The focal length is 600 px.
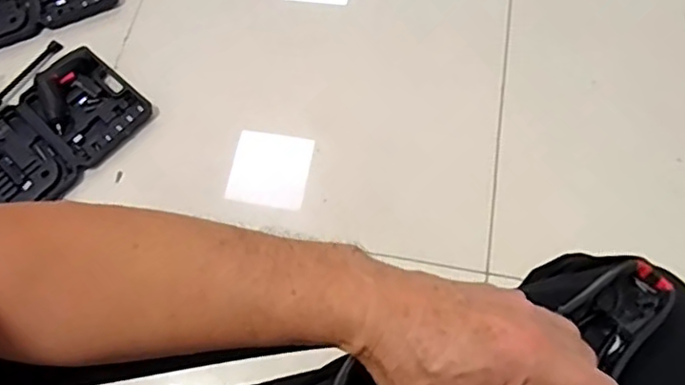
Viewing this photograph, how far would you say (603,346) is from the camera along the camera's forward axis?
1.372 ft

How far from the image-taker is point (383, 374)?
327 millimetres

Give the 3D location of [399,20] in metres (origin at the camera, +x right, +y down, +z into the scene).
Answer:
(0.113, -0.359, 1.271)

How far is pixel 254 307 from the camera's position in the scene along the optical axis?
12.29 inches

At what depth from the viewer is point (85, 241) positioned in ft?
0.97

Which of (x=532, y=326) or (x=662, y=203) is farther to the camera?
(x=662, y=203)

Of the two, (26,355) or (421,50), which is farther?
(421,50)

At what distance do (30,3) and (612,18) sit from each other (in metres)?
1.23

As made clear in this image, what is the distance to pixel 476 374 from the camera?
1.027 ft

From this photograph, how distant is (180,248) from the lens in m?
0.31

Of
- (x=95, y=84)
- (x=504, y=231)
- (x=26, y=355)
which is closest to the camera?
(x=26, y=355)

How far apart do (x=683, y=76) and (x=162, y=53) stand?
3.293ft

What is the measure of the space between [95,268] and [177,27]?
1.09 metres

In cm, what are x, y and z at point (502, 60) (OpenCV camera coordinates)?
(30.2, -25.6, 120.3)

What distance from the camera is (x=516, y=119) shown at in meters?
1.16

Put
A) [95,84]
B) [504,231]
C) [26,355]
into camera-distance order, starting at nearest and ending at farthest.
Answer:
1. [26,355]
2. [504,231]
3. [95,84]

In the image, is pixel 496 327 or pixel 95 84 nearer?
pixel 496 327

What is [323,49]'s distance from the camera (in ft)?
4.17

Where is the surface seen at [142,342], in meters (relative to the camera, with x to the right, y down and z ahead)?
(-0.107, 0.079, 0.310)

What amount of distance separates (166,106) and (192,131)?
78mm

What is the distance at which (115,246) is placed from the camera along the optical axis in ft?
0.98

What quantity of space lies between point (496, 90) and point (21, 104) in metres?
0.96

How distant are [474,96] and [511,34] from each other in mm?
145
